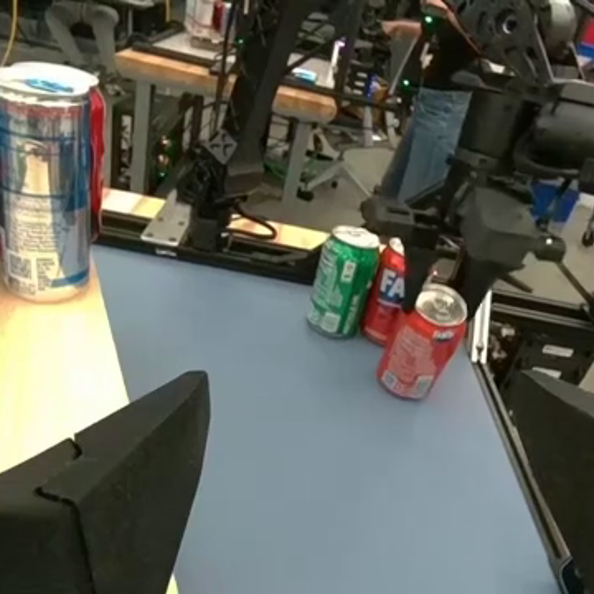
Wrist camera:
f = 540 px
In the actual world, the red Coke can @ x=424, y=344 is how far from the silver-and-blue can @ x=38, y=91?
39.3 cm
I need the width of the red Coke can @ x=424, y=344.
6.3 cm
Estimate the distance between the camera and the silver-and-blue can @ x=38, y=91.
27.8 cm
camera to the red Coke can @ x=424, y=344 distance pls
53.5 cm
